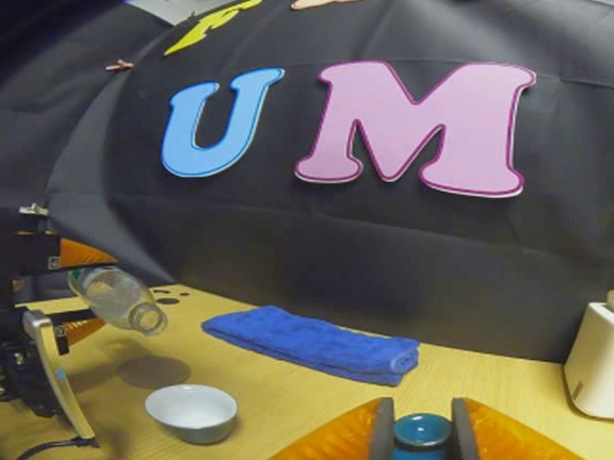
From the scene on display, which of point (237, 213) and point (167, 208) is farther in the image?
point (167, 208)

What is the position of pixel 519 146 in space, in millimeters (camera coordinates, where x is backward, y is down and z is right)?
(-397, -165, 299)

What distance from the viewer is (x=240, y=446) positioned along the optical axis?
222 millimetres

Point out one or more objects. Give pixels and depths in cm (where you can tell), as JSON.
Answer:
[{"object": "folded blue cloth", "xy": [313, 345], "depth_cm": 45.4}, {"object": "teal teacup lid", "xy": [420, 454], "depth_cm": 8.8}, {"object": "water bottle", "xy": [118, 297]}]

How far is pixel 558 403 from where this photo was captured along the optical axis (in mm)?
250

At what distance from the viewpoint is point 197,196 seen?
0.740 metres

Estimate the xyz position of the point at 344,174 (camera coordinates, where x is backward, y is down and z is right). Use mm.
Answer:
(-541, -108, 58)

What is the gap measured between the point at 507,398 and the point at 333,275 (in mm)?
371

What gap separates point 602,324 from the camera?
0.246 metres

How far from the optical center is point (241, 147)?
0.650 meters

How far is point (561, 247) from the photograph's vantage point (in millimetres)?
372

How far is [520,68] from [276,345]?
0.638 m

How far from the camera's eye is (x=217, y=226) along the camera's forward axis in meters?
0.708

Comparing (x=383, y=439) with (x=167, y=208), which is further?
(x=167, y=208)

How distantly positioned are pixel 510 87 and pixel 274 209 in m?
0.481

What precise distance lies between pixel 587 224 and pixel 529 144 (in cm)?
16.9

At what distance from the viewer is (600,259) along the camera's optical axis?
0.336 meters

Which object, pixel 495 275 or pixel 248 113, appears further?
pixel 248 113
